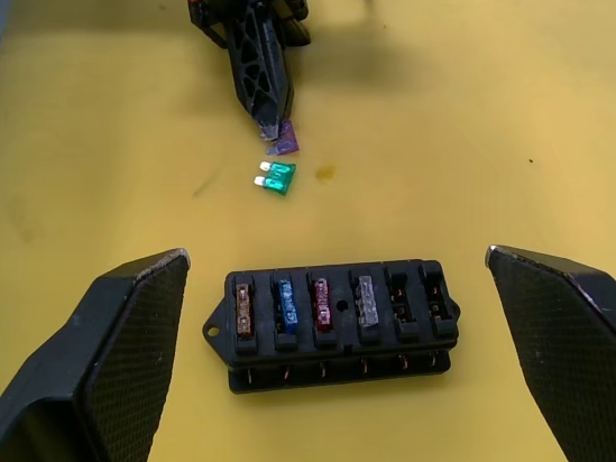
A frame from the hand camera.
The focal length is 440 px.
[request] Now find how far the box seen at x=334, y=314 is from the surface at x=404, y=268. Answer in m.
[reply] about 0.036 m
[request] Which is farther from the spot the photo was taken from, the surface at x=126, y=436 or the surface at x=404, y=268?
[reply] the surface at x=404, y=268
[request] Which has the larger depth value, the surface at x=359, y=158 or the surface at x=235, y=352?
[reply] the surface at x=359, y=158
[request] Check whether the distance from the camera to the surface at x=581, y=333 exceeds 0.04 m. (yes/no)
[reply] yes
[request] Pick the nearer of the surface at x=587, y=288 and the box seen at x=334, y=314.
[reply] the surface at x=587, y=288
[request] Estimate depth: the surface at x=290, y=283. Answer in m.
[reply] about 0.172 m
[request] Tell me how far it is between the surface at x=126, y=436 and the surface at x=235, y=352. Answer in m.
[reply] about 0.095 m
[request] how far is the surface at x=359, y=158 from the surface at x=581, y=333 in real life
Answer in m.
[reply] about 0.176 m
